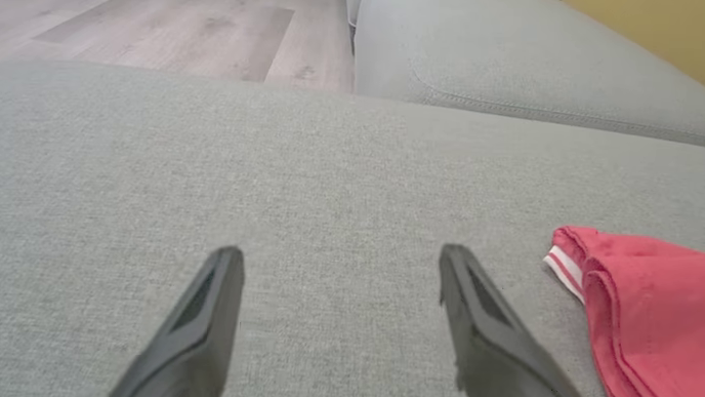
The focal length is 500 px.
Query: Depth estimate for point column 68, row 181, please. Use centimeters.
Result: 27.3 cm or so.
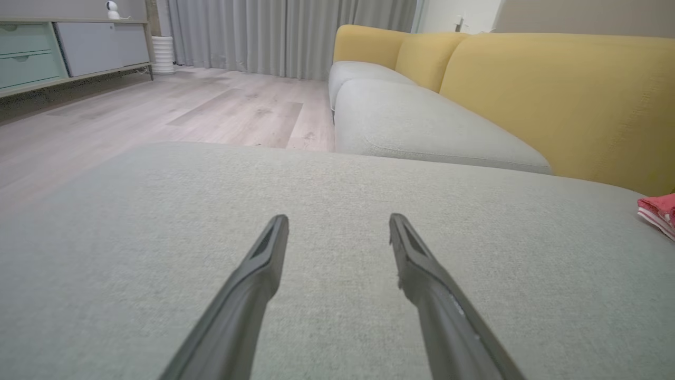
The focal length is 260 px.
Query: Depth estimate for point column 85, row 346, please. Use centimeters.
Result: 15.3 cm or so.
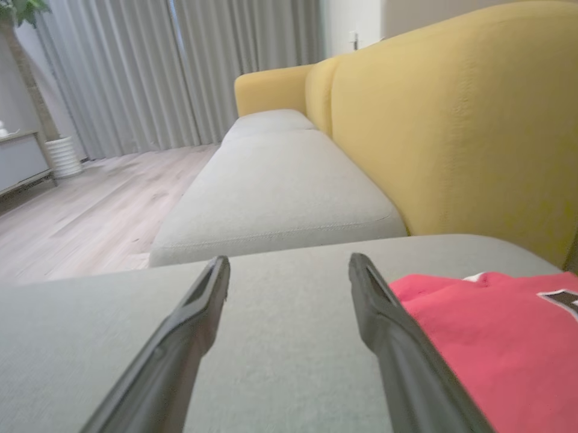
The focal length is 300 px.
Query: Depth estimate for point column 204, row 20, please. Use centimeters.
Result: 314.5 cm or so.
